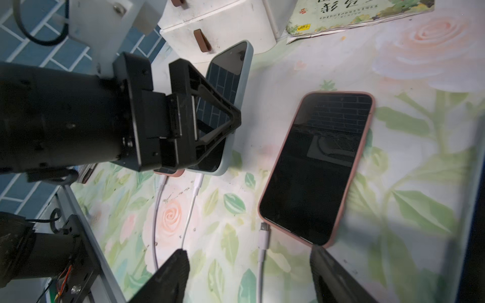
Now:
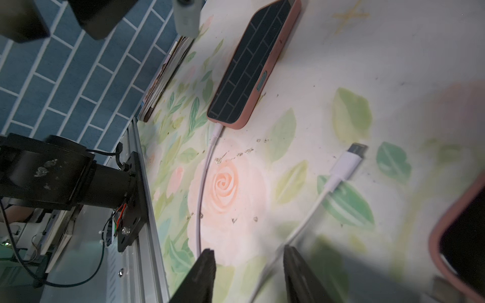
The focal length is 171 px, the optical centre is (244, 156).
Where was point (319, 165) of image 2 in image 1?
[223, 189]
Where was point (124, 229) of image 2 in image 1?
[74, 288]
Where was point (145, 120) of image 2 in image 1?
[83, 181]
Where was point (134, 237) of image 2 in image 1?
[85, 294]
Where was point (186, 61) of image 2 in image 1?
hidden
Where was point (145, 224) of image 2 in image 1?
[98, 276]
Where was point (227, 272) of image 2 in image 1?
hidden
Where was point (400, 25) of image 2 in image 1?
[248, 120]
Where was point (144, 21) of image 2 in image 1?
hidden
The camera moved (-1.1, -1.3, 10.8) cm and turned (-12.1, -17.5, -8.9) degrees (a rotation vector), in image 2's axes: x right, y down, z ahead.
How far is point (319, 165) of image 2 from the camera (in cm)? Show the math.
Same point in image 1: (223, 189)
Lens distortion: small
Corrected for the turn = (223, 189) rotated by (12.1, 17.5, 8.9) degrees = (274, 153)
Parallax in x = 274 - 319 = -45 px
Pixels from centre = 274 - 244 = 30 px
Depth = (focal length * move right - pixels from centre * move ahead) / parallax = (171 * (-1.1) - 30 * 10.8) / (-45) = (-188.1 - 324) / (-45) = -512.1 / (-45) = 11.4 cm
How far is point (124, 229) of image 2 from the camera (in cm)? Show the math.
Same point in image 1: (74, 288)
Lens distortion: small, but non-square pixels can throw off triangulation
Depth ≈ 24.9 cm
